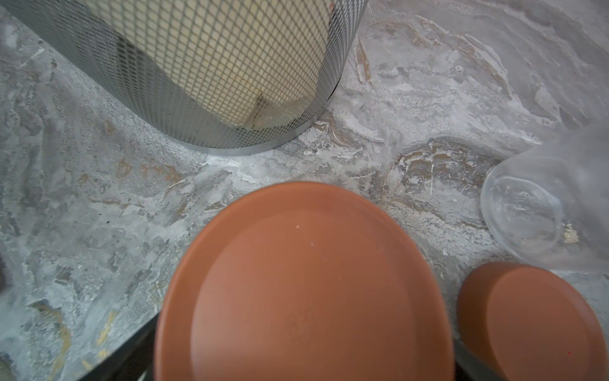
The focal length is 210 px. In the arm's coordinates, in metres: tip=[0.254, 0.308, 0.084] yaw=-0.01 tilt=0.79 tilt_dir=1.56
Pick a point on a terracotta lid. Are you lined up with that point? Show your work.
Terracotta lid: at (529, 326)
Spot straight below the gripper: (293, 290)
Error right in the image ≈ 0.162 m
Error up in the image ≈ -0.017 m
Image right, in the arm's axes = (cos(yaw), sin(yaw)) = (cos(-0.01), sin(-0.01)) = (1.000, -0.010)
Image up, in the arm's axes = (-sin(yaw), cos(yaw)) = (0.010, 1.000)
Move = error right × image right + error up × image up = 0.162 × (1.000, -0.010) + (-0.017) × (0.010, 1.000) = (0.162, -0.019) m
Goal = tip + move = (0.254, 0.308) + (0.162, -0.019) = (0.416, 0.289) m
Distance to move = √(0.162² + (-0.019)²) = 0.163 m
Lined up (within 0.02 m)? 0.163 ≥ 0.02, so no
